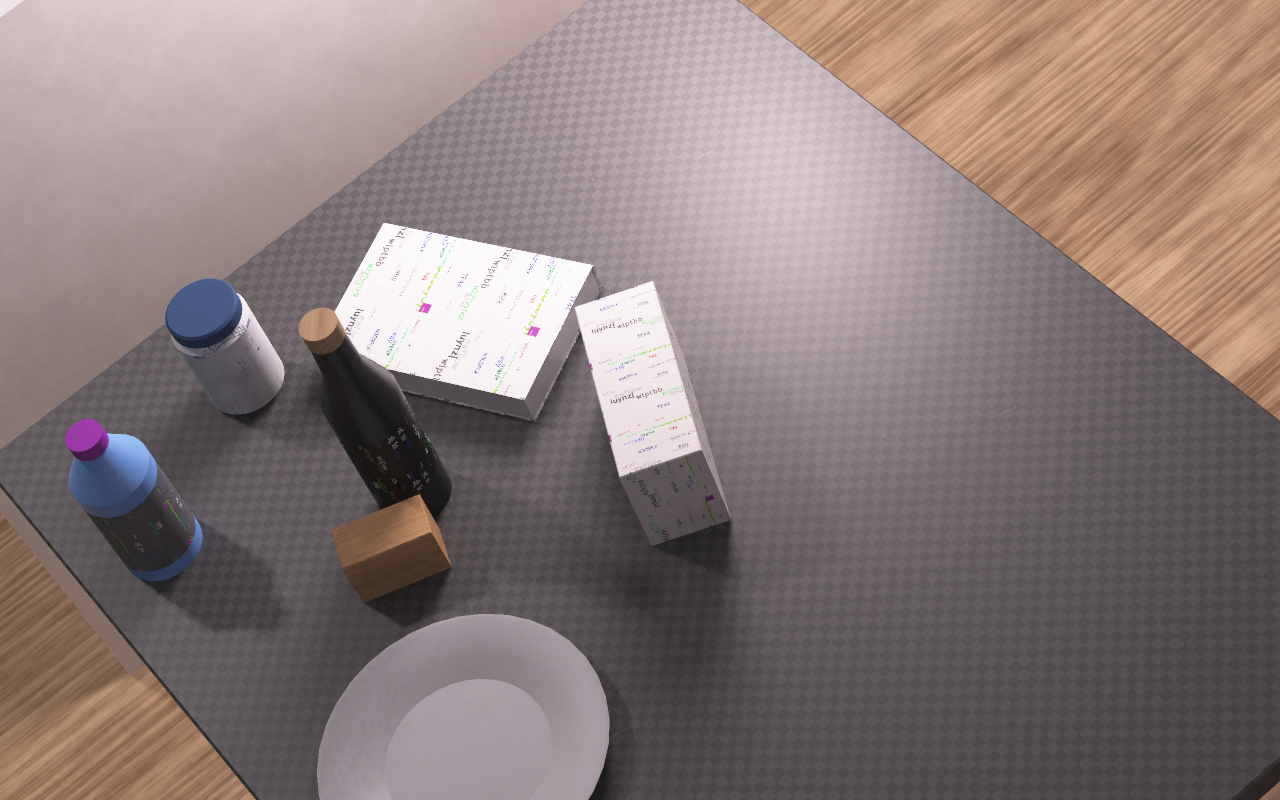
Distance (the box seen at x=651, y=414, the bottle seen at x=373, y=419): 0.21 meters
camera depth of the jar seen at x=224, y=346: 2.34 meters
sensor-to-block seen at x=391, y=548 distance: 2.24 meters
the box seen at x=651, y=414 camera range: 2.19 meters
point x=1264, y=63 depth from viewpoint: 3.21 meters
